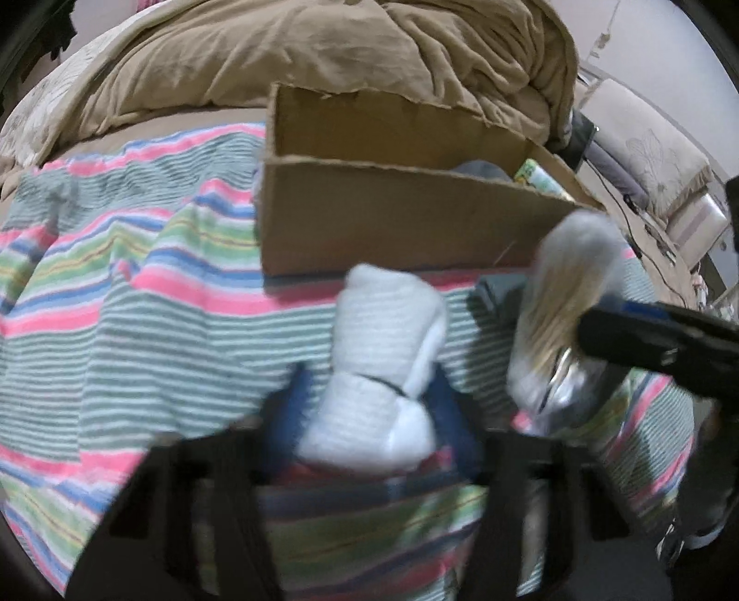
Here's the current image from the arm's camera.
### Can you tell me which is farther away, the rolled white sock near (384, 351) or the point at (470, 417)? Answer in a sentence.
Of the rolled white sock near (384, 351) and the point at (470, 417), the one sitting further away is the rolled white sock near (384, 351).

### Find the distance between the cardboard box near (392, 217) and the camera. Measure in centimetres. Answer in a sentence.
Looking through the camera, the cardboard box near (392, 217) is about 11.7 cm away.

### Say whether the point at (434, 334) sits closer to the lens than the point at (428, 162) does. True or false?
True.

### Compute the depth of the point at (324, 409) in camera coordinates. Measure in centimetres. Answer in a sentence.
From the viewpoint of this photo, the point at (324, 409) is 9.9 cm away.

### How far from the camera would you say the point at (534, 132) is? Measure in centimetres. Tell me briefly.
The point at (534, 132) sits 44.4 cm from the camera.

